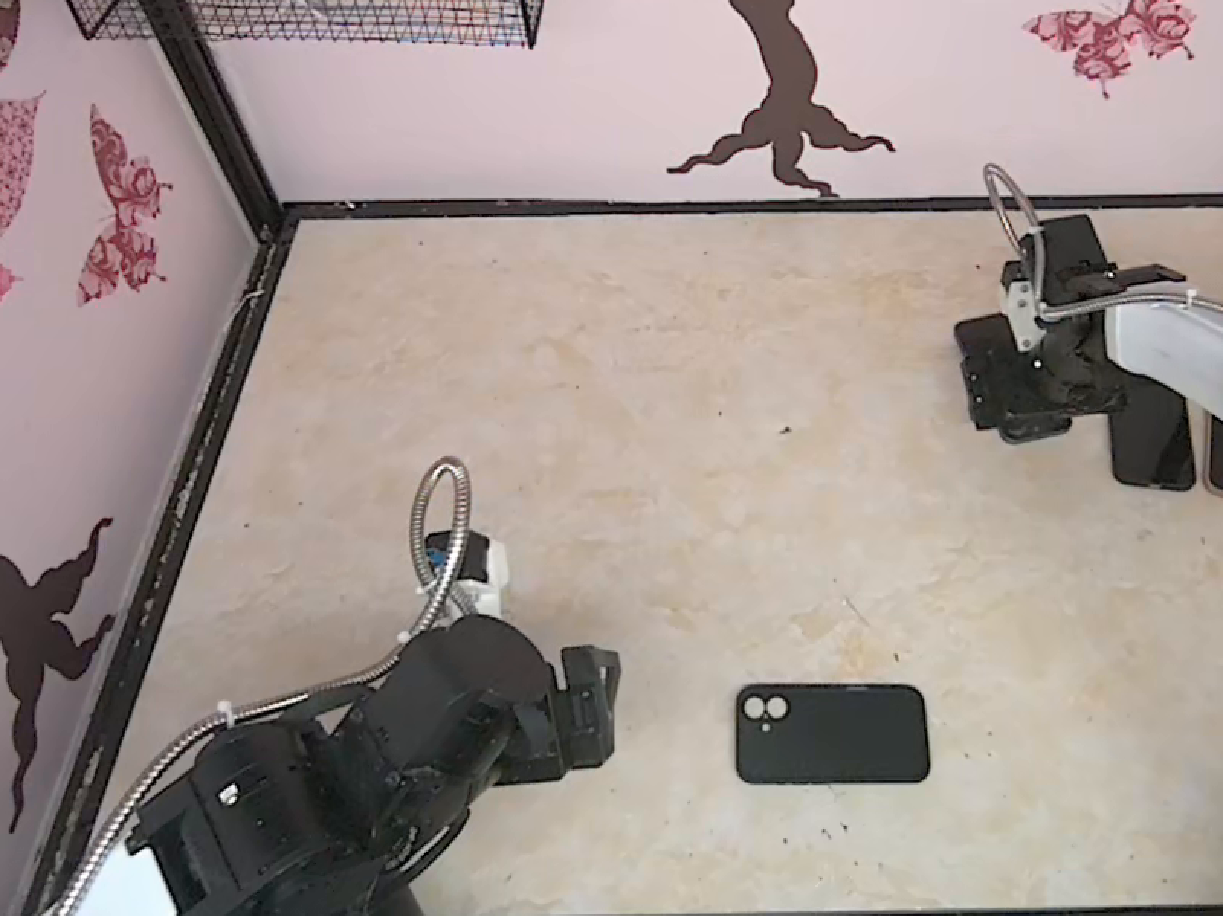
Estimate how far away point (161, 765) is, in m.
0.49
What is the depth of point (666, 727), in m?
0.88
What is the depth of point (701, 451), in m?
1.04
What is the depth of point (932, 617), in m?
0.93
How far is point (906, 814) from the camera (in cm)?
83.4
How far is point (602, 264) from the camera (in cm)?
118.7
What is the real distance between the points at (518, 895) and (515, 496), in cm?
33.1
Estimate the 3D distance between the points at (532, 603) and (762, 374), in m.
0.31
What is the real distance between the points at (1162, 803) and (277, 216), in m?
1.05
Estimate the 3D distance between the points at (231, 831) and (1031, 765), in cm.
59.7
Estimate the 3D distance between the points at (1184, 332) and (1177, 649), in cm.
34.2
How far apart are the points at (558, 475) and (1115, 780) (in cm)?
53.0
